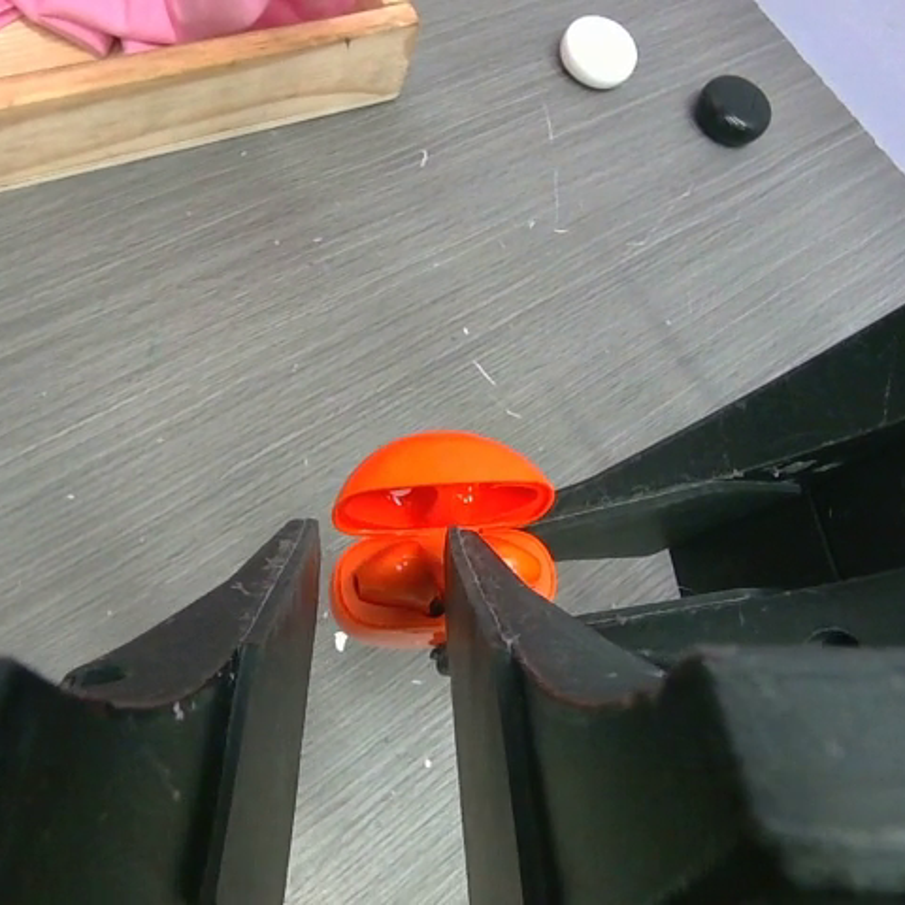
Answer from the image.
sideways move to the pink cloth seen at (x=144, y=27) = Left: 5 inches
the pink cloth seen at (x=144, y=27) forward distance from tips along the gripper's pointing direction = 13 inches
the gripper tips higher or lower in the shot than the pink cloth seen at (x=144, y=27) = Lower
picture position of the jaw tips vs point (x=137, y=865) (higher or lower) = Higher
